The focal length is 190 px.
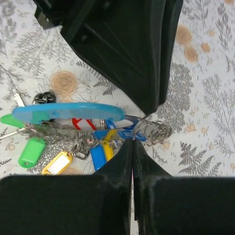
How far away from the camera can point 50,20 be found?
11.9 cm

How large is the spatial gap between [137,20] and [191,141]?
10.49 inches

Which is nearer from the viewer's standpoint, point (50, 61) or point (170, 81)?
point (50, 61)

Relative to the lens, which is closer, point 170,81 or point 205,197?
point 205,197

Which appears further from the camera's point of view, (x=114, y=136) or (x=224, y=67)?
(x=224, y=67)

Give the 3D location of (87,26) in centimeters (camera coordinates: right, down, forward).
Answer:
(-1.8, -5.5, 11.8)

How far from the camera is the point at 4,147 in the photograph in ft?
0.892

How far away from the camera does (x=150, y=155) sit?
30.9 centimetres

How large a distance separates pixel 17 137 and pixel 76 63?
139 millimetres

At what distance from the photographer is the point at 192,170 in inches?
12.56

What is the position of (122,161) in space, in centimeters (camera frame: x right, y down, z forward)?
(0.2, 2.2, 9.7)

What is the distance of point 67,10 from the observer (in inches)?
4.94

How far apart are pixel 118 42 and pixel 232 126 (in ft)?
1.052

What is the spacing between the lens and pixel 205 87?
0.350 metres

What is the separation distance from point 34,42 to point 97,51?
0.208m

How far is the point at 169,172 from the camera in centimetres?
31.1

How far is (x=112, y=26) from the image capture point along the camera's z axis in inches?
4.75

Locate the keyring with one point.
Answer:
[154, 131]
